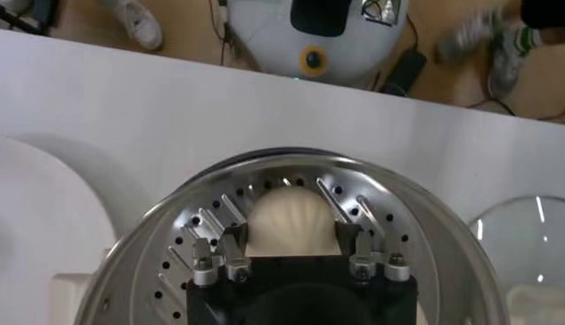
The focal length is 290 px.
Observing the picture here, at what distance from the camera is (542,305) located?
14.94 inches

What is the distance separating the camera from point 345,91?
40.3 cm

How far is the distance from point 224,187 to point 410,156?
0.936 ft

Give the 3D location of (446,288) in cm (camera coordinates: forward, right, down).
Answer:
(25.4, 14.5, 11.1)

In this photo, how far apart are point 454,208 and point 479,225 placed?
4.6cm

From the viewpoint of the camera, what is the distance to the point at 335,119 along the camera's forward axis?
406 mm

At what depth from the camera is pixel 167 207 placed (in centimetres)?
19.3

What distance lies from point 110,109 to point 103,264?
0.882 feet

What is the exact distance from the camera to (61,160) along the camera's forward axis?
358 mm

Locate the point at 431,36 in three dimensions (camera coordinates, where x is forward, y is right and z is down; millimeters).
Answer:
(1182, 605, -508)

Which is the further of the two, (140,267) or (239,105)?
(239,105)

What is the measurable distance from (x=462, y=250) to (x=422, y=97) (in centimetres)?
113.5

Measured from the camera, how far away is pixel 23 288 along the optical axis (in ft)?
1.270

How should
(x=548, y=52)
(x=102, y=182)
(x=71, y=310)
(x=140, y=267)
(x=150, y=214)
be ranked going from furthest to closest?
1. (x=548, y=52)
2. (x=102, y=182)
3. (x=140, y=267)
4. (x=71, y=310)
5. (x=150, y=214)

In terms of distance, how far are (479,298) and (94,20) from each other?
55.48 inches

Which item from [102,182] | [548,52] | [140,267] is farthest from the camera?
[548,52]

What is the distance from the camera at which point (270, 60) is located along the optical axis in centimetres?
89.4

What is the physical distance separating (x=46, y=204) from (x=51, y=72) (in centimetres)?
16.9

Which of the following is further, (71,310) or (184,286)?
(184,286)

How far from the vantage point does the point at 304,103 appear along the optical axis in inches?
15.78

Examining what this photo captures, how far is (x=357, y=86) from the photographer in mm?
1006

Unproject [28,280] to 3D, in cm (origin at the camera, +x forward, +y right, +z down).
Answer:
(38.7, -33.8, 15.7)

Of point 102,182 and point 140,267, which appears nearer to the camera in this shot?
point 140,267
